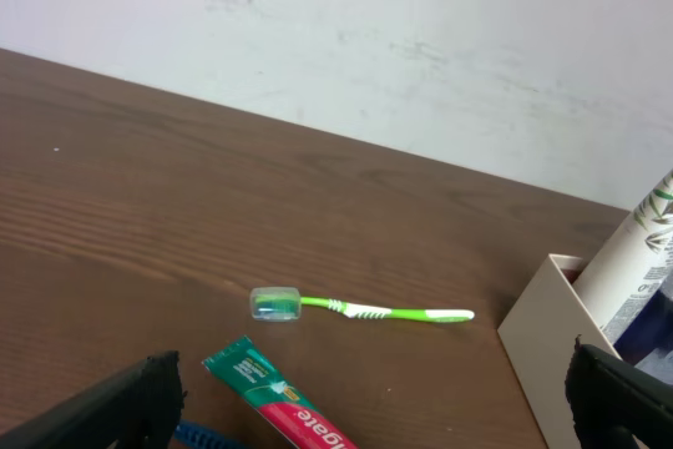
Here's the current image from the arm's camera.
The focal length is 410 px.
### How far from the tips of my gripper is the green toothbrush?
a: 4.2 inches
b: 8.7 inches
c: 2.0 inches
b

